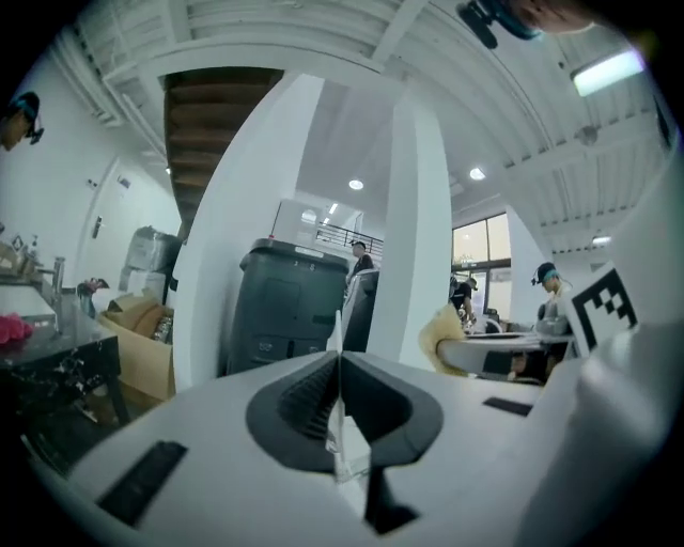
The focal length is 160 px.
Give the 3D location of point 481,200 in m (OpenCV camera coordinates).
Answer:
(4.951, -2.526, 4.268)

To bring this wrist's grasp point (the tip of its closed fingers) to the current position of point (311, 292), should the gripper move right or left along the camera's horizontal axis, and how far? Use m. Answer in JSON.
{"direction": "left", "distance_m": 0.140}

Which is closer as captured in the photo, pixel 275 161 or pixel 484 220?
pixel 275 161

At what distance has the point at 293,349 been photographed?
690 millimetres

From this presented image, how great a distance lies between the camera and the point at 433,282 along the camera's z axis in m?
0.543

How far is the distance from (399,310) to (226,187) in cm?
86.2

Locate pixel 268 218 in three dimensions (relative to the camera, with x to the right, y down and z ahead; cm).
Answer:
(-72.4, -55.4, 152.8)

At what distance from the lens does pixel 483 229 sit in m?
4.578

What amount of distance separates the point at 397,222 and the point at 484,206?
6.454 m

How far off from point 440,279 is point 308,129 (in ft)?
9.616

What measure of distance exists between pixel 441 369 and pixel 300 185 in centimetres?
616.5

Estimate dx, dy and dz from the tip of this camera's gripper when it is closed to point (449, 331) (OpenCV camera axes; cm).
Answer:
(11.3, 1.2, 4.2)

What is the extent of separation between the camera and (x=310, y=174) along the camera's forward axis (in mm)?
4856

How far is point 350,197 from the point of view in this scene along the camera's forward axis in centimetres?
556.9

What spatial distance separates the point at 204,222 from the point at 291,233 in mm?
1400

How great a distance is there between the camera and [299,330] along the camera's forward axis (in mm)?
711

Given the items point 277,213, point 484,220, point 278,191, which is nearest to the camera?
point 278,191

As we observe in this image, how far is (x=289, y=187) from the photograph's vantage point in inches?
90.87

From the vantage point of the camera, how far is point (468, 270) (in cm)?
486.4

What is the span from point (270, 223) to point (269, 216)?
142mm

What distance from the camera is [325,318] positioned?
2.531 feet

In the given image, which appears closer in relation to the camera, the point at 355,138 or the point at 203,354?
the point at 203,354

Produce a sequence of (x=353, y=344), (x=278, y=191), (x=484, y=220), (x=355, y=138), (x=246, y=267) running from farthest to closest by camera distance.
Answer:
(x=484, y=220) → (x=355, y=138) → (x=278, y=191) → (x=353, y=344) → (x=246, y=267)

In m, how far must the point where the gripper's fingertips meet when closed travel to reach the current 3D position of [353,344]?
1.082

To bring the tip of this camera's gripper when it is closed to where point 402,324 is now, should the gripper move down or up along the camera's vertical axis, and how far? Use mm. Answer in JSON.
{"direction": "down", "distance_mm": 124}

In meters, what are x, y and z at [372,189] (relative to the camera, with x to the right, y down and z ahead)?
(1.139, -2.879, 5.167)

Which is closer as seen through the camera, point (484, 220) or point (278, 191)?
point (278, 191)
